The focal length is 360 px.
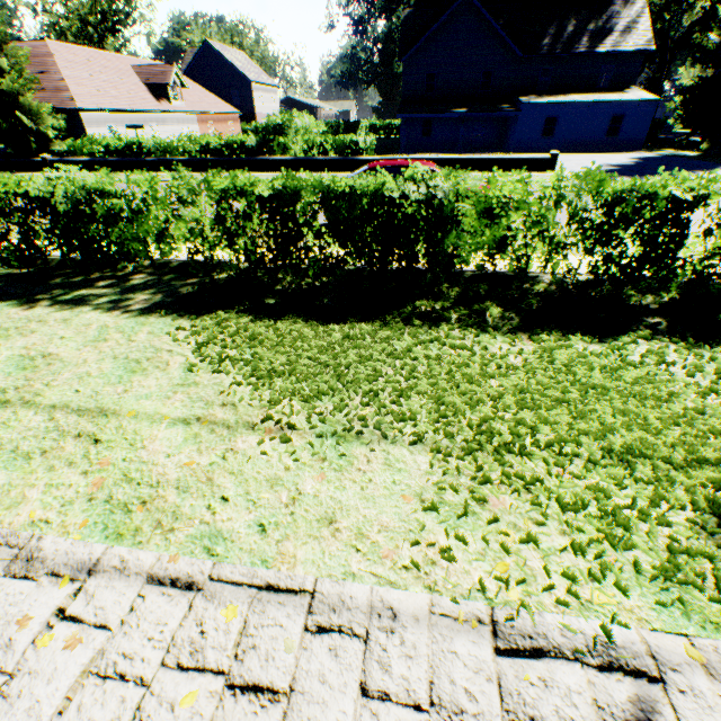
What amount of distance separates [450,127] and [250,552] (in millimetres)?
41484

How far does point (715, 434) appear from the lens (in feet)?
11.2

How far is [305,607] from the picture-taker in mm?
2287

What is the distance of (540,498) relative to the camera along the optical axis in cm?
292

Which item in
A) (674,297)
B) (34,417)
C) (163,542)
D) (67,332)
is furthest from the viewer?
(674,297)

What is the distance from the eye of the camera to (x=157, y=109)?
31.2 meters

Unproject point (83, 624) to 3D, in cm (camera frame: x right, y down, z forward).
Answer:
(-171, 163, 223)

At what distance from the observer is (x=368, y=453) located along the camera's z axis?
11.0ft

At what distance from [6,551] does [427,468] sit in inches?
128

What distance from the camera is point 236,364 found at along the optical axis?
180 inches

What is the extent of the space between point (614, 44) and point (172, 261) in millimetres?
42034

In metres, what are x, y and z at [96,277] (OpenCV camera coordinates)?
(-5.34, -1.67, 7.29)

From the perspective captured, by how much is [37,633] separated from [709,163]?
3283 cm

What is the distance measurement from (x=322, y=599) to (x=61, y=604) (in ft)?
5.54

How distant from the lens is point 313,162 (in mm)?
20391

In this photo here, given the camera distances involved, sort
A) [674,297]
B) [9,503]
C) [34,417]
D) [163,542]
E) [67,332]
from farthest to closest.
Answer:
[674,297] > [67,332] > [34,417] > [9,503] > [163,542]

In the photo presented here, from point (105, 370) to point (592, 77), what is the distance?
143 feet

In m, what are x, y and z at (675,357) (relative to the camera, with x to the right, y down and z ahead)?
(3.97, -0.04, 4.55)

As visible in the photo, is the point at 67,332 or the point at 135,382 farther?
the point at 67,332

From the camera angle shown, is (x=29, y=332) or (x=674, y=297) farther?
(x=674, y=297)

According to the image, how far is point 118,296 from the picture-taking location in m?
6.46

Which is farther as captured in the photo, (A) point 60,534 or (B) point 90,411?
(B) point 90,411

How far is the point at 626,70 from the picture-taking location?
30953mm
